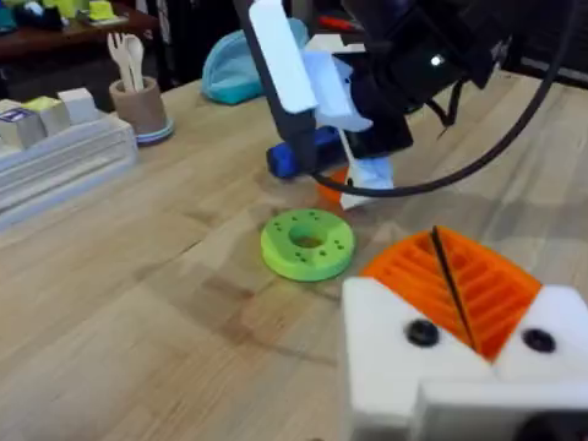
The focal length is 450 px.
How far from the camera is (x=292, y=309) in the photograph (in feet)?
1.228

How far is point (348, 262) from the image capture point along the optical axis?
0.410 m

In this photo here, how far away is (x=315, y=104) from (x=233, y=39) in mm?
433

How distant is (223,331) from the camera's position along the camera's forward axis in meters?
0.356

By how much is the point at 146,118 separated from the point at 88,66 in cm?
293.1

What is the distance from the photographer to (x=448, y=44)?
32.5 centimetres

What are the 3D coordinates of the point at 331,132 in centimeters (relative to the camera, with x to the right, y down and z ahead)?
(4.6, -10.8, 54.9)

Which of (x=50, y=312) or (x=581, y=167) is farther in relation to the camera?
(x=581, y=167)

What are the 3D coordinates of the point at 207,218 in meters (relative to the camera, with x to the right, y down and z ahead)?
(-0.090, -0.002, 0.473)

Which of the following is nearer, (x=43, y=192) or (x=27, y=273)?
(x=27, y=273)

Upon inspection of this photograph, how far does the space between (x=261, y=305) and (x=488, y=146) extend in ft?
1.363

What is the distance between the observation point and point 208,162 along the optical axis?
565 mm

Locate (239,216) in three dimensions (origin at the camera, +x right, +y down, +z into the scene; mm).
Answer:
(-57, -4, 477)

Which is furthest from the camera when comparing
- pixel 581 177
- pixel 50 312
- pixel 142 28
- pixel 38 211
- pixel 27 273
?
pixel 142 28

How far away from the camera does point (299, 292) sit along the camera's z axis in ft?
1.278

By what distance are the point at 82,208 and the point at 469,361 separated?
18.44 inches

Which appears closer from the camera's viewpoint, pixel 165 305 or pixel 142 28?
pixel 165 305

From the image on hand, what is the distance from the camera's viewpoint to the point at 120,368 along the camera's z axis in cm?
33.0

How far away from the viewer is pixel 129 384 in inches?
12.61

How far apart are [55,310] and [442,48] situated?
0.368 metres

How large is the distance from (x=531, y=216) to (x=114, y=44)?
54.9cm

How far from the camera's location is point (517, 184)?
1.742ft

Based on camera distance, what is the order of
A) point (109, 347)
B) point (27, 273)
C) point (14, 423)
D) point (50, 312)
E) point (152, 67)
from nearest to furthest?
point (14, 423), point (109, 347), point (50, 312), point (27, 273), point (152, 67)
